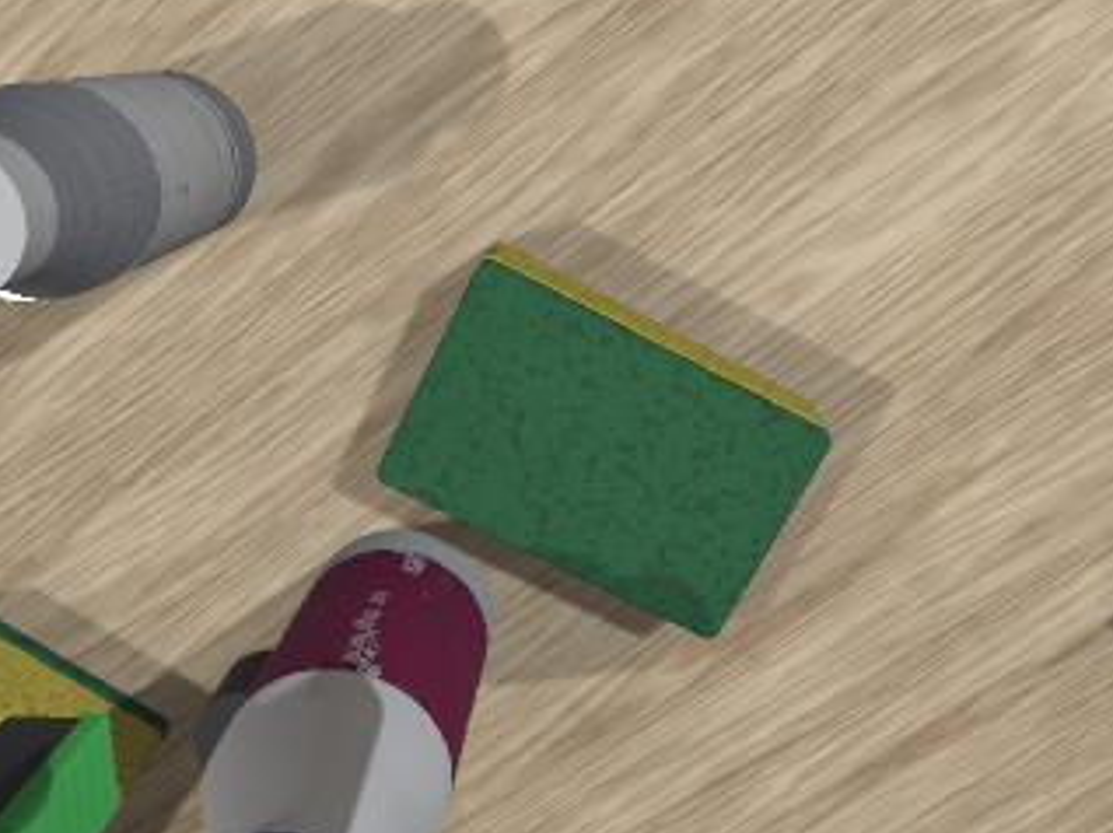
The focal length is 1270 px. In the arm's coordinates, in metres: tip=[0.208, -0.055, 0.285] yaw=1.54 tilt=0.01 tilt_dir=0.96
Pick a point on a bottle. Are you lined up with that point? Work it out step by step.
Bottle: pixel (337, 764)
Going straight down, the gripper lands at: (645, 246)
Error right in the picture ≈ -0.063 m
Error up in the picture ≈ -0.089 m
Picture right, in the arm's axes = (cos(yaw), sin(yaw)) = (cos(1.54), sin(1.54)) = (0.031, 1.000)
Picture up, in the arm's axes = (-sin(yaw), cos(yaw)) = (-1.000, 0.031)
Move = error right × picture right + error up × picture up = -0.063 × (0.031, 1.000) + (-0.089) × (-1.000, 0.031) = (0.087, -0.066) m
Target = tip + move = (0.208, -0.055) + (0.087, -0.066) = (0.295, -0.121) m
Length of the move = √(0.087² + (-0.066)²) = 0.109 m
Lined up (within 0.02 m)? 0.109 ≥ 0.02, so no
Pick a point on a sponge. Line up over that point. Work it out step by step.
Sponge: pixel (603, 442)
Going straight down, the gripper lands at: (645, 246)
Error right in the picture ≈ -0.011 m
Error up in the picture ≈ -0.044 m
Picture right, in the arm's axes = (cos(yaw), sin(yaw)) = (cos(1.54), sin(1.54)) = (0.031, 1.000)
Picture up, in the arm's axes = (-sin(yaw), cos(yaw)) = (-1.000, 0.031)
Move = error right × picture right + error up × picture up = -0.011 × (0.031, 1.000) + (-0.044) × (-1.000, 0.031) = (0.044, -0.012) m
Target = tip + move = (0.208, -0.055) + (0.044, -0.012) = (0.252, -0.067) m
Length of the move = √(0.044² + (-0.012)²) = 0.046 m
Lined up before moving (within 0.02 m)? 0.046 ≥ 0.02, so no
